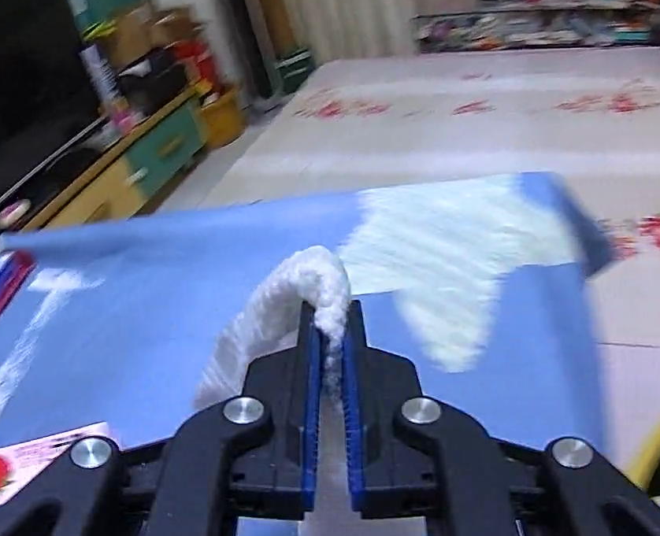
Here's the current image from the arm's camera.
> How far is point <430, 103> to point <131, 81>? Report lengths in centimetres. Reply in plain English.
The direct distance between point <430, 103> and point <131, 81> works out to 129.1 centimetres.
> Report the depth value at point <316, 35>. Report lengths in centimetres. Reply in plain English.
In this image, the depth of point <316, 35> is roughly 267.8 centimetres.
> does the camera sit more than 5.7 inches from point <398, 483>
no
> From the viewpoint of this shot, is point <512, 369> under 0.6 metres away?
yes
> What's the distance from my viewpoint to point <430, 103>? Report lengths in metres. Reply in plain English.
The depth of point <430, 103> is 1.775 metres.
